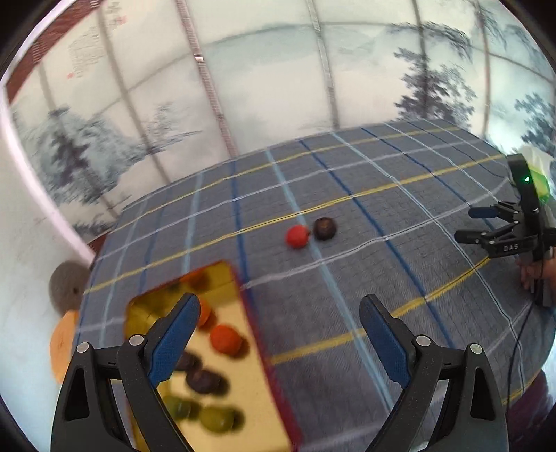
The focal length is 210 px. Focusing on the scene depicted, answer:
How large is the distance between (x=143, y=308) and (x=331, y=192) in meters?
0.377

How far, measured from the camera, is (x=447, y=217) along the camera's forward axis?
0.277 metres

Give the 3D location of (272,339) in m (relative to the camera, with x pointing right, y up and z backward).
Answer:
(-0.007, -0.120, -0.225)

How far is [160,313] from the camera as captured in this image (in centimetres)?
28.0

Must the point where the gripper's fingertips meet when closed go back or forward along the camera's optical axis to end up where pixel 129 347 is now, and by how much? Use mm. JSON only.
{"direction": "back", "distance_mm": 70}

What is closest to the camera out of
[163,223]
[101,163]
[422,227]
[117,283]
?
[422,227]

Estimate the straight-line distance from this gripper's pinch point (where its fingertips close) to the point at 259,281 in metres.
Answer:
0.161

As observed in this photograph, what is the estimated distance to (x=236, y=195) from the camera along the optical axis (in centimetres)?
45.2

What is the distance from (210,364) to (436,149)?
675 mm

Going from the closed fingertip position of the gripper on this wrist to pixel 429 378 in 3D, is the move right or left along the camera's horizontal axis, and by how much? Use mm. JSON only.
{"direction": "right", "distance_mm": 50}

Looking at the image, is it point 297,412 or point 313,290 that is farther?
point 313,290

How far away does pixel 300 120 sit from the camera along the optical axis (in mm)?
856

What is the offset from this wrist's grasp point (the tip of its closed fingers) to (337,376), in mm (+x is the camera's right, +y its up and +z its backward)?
(60, -109, -49)

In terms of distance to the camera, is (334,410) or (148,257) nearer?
(334,410)

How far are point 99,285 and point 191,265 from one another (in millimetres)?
280

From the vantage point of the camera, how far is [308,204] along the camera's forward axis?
0.376 meters

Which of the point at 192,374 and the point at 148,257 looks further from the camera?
the point at 148,257

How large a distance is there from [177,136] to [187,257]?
807mm

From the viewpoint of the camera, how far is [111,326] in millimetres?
277

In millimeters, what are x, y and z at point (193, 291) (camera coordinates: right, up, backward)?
(-121, -80, -279)

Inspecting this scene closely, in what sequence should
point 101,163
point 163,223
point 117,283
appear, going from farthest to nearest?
point 101,163, point 163,223, point 117,283

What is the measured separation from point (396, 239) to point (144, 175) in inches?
50.06

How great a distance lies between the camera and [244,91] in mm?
721

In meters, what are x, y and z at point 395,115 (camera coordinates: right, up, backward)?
(0.565, 0.581, -0.806)

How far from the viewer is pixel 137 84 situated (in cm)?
66.1

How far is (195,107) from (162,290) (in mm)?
828

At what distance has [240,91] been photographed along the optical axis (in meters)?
0.720
